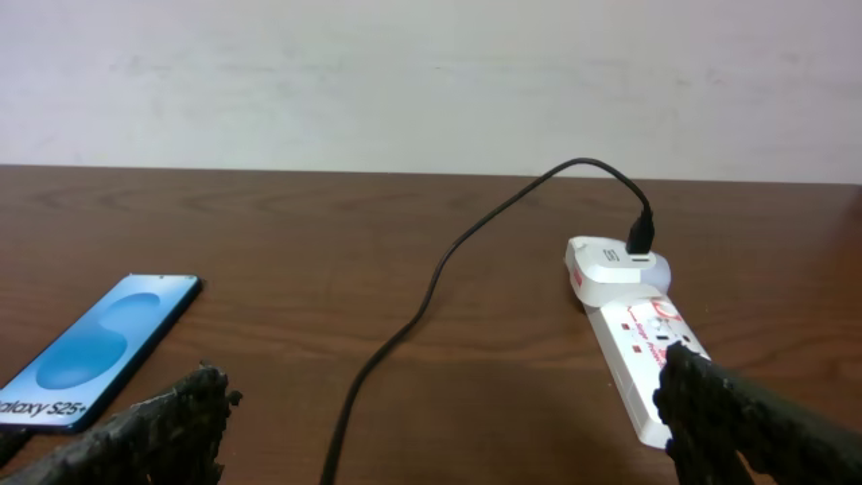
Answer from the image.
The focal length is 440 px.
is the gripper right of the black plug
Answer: No.
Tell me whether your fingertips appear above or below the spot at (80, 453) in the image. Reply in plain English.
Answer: The fingertips appear above the spot at (80, 453) in the image.
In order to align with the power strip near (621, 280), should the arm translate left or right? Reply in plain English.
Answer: I'm going with right.
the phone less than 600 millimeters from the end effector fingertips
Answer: Yes.
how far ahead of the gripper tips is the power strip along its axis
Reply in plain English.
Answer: 211 millimeters along the approach axis.
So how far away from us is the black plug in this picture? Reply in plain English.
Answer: Depth: 329 millimeters.
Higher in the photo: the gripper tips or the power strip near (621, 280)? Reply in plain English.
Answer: The power strip near (621, 280) is higher in the photo.
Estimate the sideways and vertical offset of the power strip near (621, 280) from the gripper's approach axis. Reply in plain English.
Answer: It's 143 millimeters to the right and 90 millimeters down.
